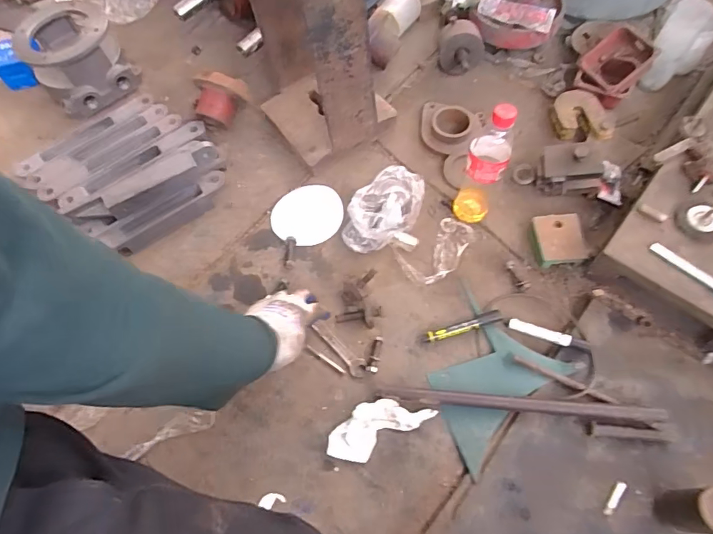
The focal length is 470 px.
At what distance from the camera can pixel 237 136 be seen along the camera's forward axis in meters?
0.980

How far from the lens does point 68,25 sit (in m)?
1.003

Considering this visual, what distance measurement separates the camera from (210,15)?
1113mm

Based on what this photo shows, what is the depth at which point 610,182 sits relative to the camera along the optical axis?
0.848 m

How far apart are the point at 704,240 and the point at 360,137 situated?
0.581 metres

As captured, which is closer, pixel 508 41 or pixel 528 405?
pixel 528 405

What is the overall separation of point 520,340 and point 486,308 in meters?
0.072

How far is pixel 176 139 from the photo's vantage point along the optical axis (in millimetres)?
918

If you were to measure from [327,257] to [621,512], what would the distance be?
0.562 meters

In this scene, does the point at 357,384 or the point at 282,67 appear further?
the point at 282,67

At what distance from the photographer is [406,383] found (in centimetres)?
71.6

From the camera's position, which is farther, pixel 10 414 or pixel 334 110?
pixel 334 110

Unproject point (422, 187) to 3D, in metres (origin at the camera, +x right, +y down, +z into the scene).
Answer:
(0.119, -0.144, 0.855)

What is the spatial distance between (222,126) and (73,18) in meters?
0.408

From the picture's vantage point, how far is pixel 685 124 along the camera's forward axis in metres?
0.804

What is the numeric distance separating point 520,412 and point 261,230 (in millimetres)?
523

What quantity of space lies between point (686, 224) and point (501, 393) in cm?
38.0

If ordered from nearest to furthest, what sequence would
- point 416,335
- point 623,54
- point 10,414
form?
point 10,414
point 416,335
point 623,54

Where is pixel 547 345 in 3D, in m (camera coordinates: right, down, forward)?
(0.298, 0.123, 0.740)

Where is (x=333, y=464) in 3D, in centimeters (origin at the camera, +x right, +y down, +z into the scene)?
(-3.3, 28.4, 68.1)

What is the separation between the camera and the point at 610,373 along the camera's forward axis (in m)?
0.703

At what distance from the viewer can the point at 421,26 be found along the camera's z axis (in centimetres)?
106.4

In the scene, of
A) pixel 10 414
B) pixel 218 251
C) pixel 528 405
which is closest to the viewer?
pixel 10 414
